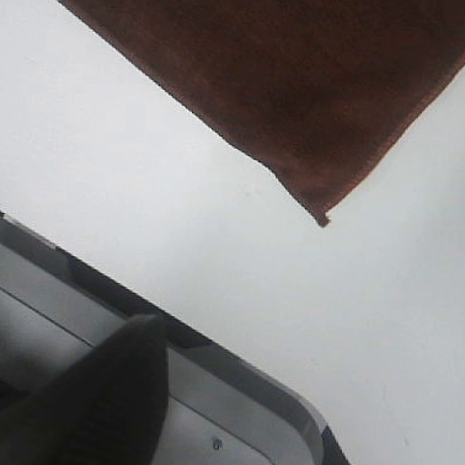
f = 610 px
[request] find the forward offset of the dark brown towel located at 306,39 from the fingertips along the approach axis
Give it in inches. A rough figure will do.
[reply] 8
